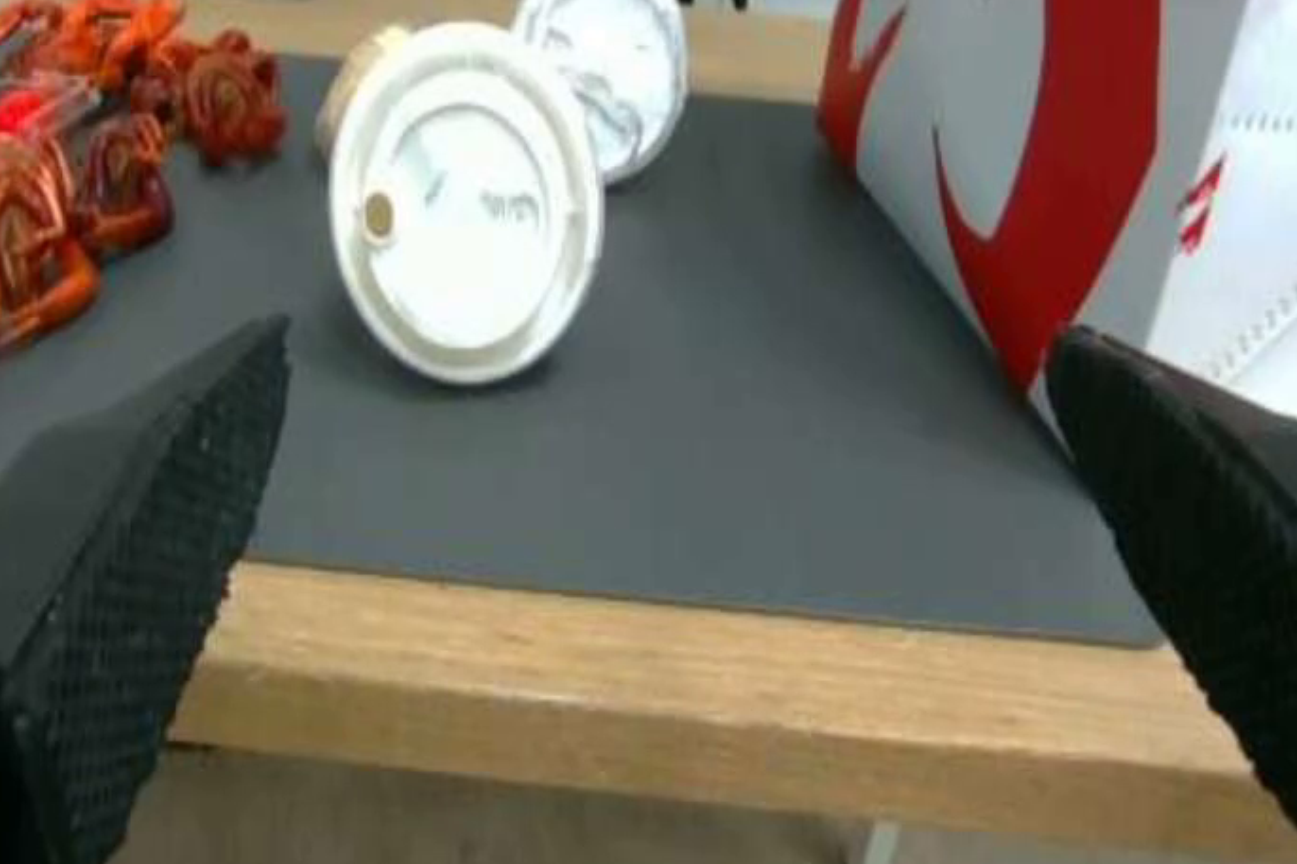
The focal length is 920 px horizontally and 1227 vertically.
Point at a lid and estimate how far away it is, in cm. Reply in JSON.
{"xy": [467, 191], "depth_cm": 29.0}
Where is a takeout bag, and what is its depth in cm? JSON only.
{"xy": [1161, 34], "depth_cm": 24.9}
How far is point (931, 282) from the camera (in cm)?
39.5
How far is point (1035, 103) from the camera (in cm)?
30.2
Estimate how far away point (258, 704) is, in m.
0.21
